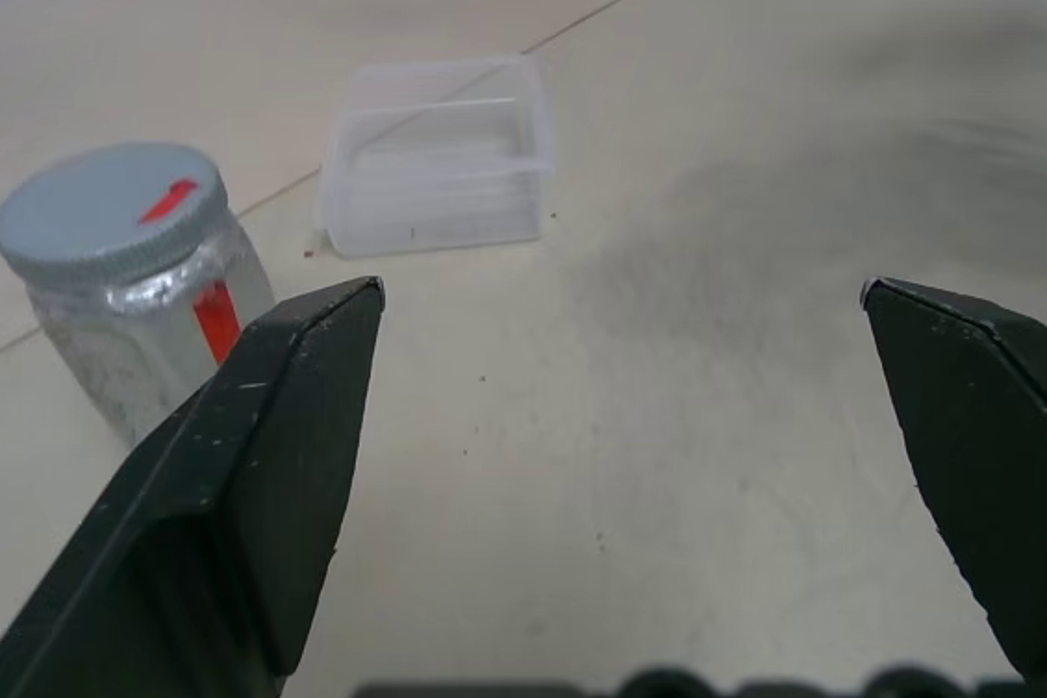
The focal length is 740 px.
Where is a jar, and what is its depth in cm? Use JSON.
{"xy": [132, 284], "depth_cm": 17.5}
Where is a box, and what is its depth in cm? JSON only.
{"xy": [434, 156], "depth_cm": 35.0}
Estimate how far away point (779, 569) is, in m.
0.204
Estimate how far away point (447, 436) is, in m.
0.236
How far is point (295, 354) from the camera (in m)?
0.073
